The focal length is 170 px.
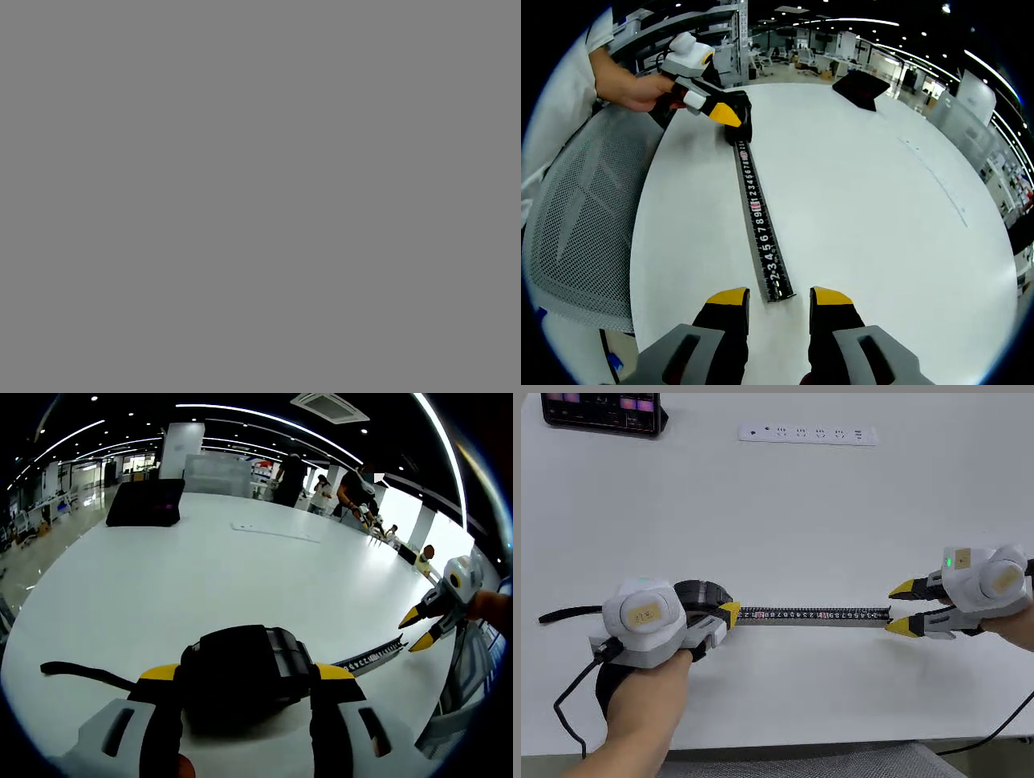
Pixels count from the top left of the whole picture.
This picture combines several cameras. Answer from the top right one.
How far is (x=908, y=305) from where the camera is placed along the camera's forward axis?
5.03 inches

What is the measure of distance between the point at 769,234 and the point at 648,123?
39.3 centimetres

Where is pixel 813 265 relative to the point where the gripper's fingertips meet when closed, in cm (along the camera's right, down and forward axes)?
(3.1, 0.1, 3.6)

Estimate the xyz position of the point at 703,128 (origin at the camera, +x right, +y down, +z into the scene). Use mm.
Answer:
(-159, -156, 305)

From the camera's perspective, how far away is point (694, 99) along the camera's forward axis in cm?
18.1

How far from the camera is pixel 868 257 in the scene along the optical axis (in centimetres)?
16.6

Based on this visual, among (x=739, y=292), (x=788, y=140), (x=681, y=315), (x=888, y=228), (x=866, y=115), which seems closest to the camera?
(x=739, y=292)

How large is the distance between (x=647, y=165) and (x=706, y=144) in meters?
0.15

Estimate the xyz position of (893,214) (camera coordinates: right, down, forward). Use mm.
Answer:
(158, 14, 198)

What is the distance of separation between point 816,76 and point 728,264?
4.56 m

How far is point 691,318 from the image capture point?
0.402ft

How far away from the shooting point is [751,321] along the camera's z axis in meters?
0.13

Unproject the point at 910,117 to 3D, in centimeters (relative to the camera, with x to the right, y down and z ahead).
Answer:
(50.2, -32.8, 44.0)

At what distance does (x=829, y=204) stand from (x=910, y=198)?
0.488 feet

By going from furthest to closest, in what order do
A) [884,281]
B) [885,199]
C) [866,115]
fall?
[866,115], [885,199], [884,281]

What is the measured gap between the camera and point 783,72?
3.36 metres

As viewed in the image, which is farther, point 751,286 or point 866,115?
point 866,115

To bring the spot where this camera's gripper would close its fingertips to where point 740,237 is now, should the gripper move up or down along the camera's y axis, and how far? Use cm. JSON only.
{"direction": "up", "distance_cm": 2.6}

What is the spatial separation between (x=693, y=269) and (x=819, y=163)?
21.8 cm

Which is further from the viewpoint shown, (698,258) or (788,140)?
(788,140)

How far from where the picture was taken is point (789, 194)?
21.1 centimetres

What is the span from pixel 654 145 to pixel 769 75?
4.02 meters

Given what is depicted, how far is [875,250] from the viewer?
0.17m

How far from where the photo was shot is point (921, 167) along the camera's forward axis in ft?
0.87

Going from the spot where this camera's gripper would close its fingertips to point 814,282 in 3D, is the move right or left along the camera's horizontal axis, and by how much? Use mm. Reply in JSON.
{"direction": "right", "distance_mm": 31}

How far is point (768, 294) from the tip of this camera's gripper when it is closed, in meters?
0.02
